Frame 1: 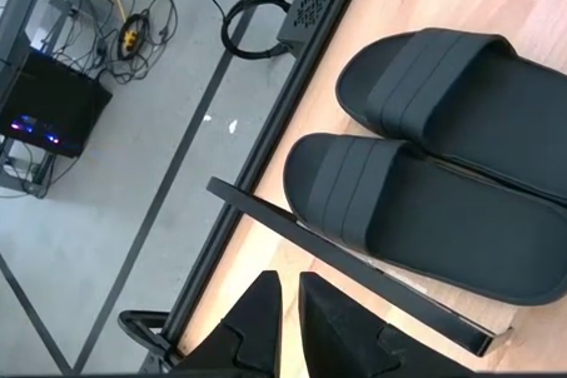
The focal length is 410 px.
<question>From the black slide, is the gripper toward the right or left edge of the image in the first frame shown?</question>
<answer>Left.</answer>
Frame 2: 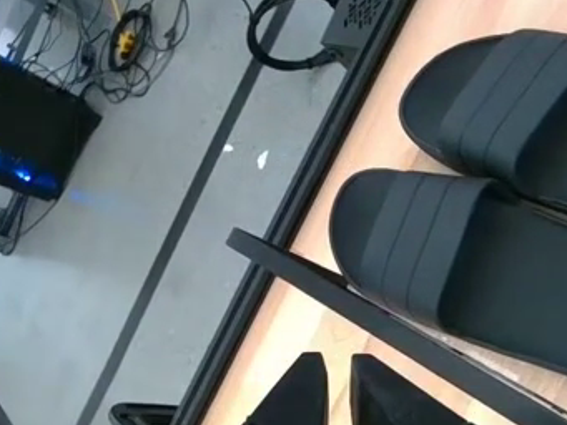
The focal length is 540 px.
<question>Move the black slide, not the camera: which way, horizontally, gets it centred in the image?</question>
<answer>Left.</answer>
